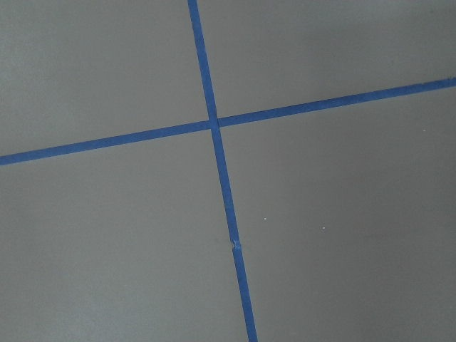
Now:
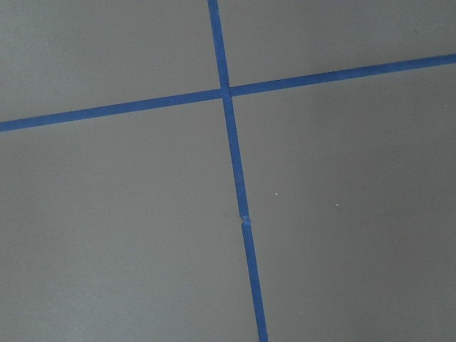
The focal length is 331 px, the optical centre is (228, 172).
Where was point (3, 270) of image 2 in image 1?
[3, 299]
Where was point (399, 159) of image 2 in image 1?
[380, 182]
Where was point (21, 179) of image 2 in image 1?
[20, 211]
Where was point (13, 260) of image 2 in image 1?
[13, 289]
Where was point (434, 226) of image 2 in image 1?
[417, 246]
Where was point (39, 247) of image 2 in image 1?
[38, 276]
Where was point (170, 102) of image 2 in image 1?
[161, 134]
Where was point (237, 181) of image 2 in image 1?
[227, 207]
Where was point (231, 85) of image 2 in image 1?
[219, 116]
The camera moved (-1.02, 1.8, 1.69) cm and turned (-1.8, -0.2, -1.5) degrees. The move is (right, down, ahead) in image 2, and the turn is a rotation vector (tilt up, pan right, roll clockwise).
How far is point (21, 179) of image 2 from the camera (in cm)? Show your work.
Same point in image 1: (20, 211)
Lens distortion: small
With the camera's turn undone = (20, 211) rotated by (1.8, 0.2, 1.5) degrees = (21, 195)
Shift in y = 195 − 179 = 16 px
Pixels from centre = 195 − 172 = 23 px
Depth = (focal length × move down − pixels from centre × move ahead) ÷ shift = (331 × 1.8 − 23 × 1.69) ÷ 16 = (595.8 − 38.87) ÷ 16 = 556.93 ÷ 16 = 34.8 cm
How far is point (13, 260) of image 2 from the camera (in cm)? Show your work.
Same point in image 1: (13, 289)
Lens distortion: small
With the camera's turn undone = (13, 289) rotated by (1.8, 0.2, 1.5) degrees = (14, 272)
Shift in y = 272 − 260 = 12 px
Pixels from centre = 272 − 172 = 100 px
Depth = (focal length × move down − pixels from centre × move ahead) ÷ shift = (331 × 1.8 − 100 × 1.69) ÷ 12 = (595.8 − 169) ÷ 12 = 426.8 ÷ 12 = 35.6 cm
